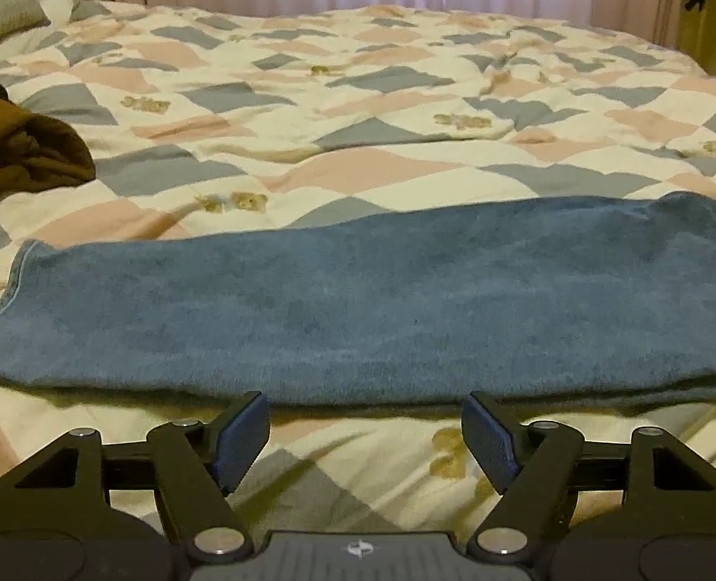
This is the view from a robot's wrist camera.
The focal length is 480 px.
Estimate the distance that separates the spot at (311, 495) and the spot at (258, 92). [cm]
66.3
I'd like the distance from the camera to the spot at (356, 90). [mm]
732
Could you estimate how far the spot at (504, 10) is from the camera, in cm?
175.4
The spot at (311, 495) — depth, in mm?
236
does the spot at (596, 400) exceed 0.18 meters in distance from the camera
Yes
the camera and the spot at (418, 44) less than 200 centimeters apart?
Yes
